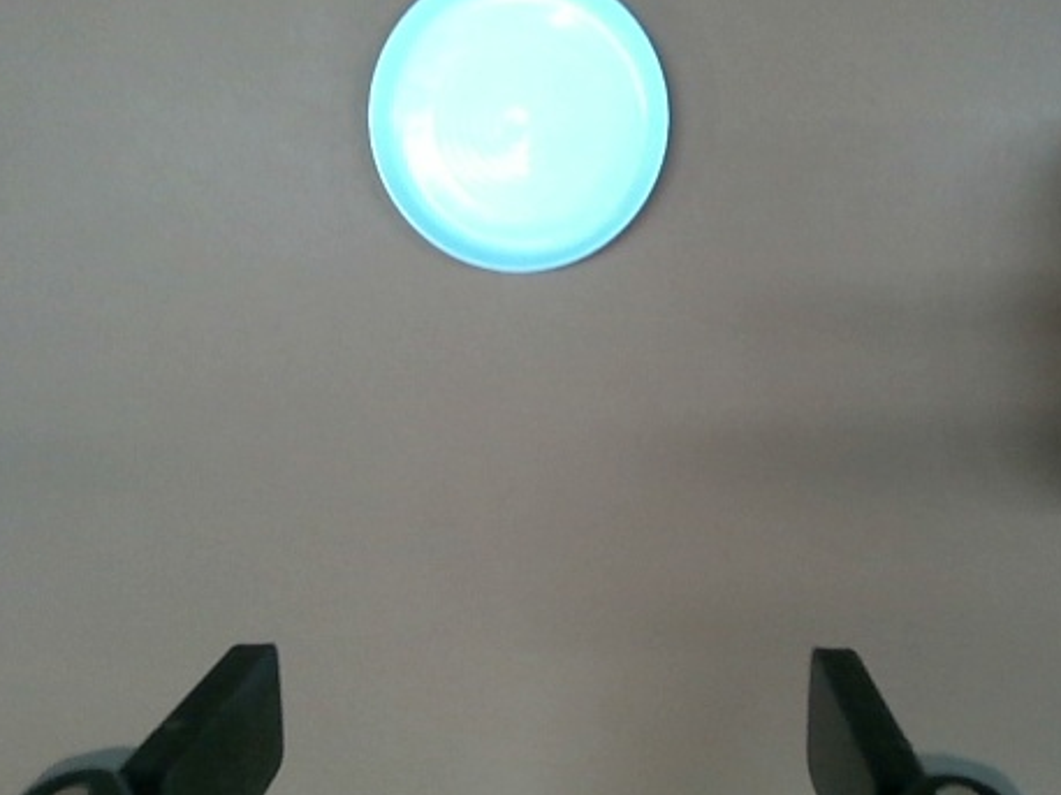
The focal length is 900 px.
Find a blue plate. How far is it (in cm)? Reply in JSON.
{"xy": [517, 112], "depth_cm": 56.5}
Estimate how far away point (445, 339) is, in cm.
59.3
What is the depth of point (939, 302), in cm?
58.1
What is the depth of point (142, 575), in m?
0.626
